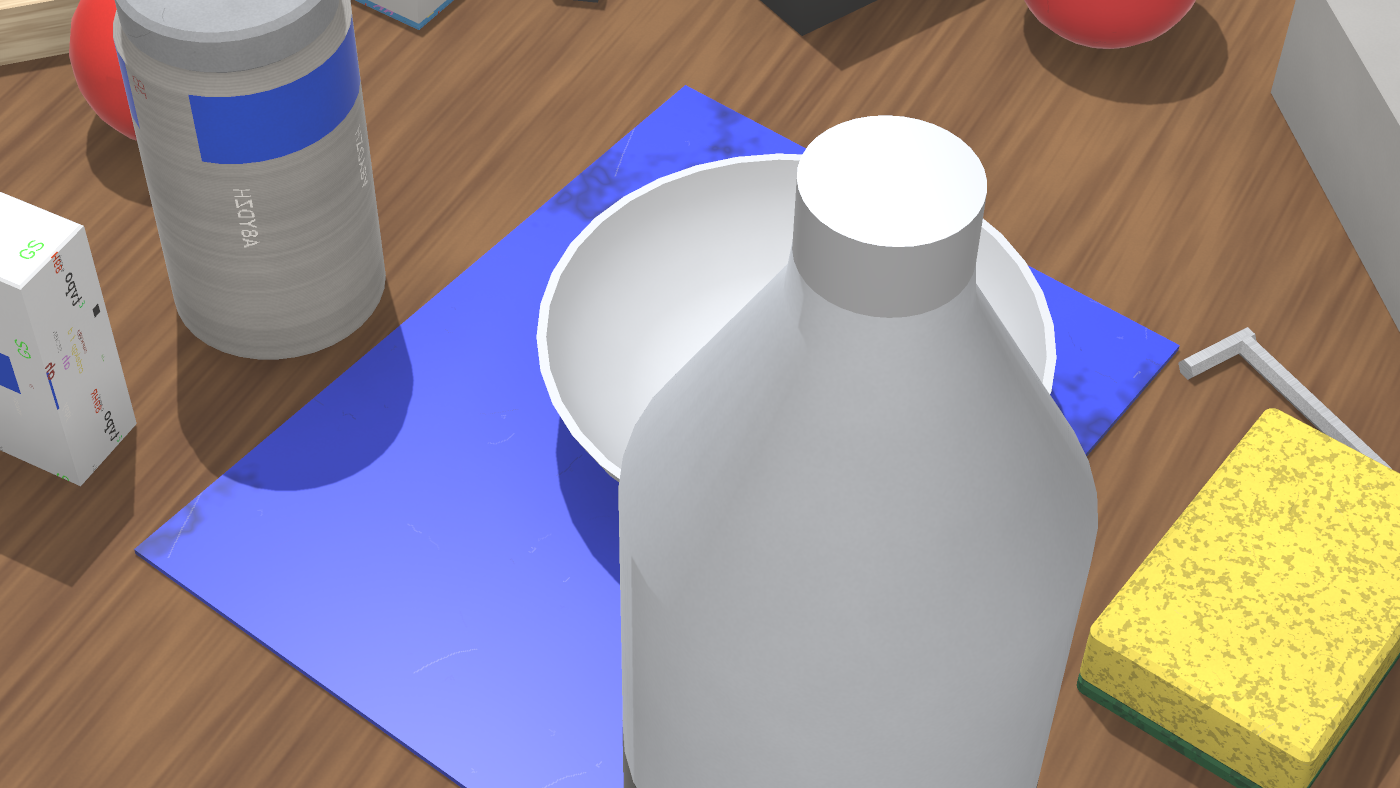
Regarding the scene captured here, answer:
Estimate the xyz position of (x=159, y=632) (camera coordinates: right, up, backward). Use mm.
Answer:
(-161, -71, -673)

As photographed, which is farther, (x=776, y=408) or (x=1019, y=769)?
(x=1019, y=769)

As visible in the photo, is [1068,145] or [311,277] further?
[1068,145]

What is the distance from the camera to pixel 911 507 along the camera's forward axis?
374mm

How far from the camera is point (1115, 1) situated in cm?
81.3

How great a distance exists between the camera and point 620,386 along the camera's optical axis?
722 millimetres

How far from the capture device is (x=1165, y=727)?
2.120ft

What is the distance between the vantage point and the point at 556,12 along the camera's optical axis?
2.836 ft

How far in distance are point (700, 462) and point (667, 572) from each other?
0.022 meters

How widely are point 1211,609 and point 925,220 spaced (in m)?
0.329

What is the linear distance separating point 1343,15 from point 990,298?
167 millimetres

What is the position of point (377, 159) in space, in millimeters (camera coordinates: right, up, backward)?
(-116, 84, -809)

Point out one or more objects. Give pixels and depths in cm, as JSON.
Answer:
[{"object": "hex key", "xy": [1279, 382], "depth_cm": 73.9}]

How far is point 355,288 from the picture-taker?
73.4cm

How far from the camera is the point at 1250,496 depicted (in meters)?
0.674

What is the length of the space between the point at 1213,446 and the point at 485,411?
0.770 ft

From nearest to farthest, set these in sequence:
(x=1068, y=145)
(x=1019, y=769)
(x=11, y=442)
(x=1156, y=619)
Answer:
(x=1019, y=769), (x=1156, y=619), (x=11, y=442), (x=1068, y=145)

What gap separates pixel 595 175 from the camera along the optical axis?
802 mm
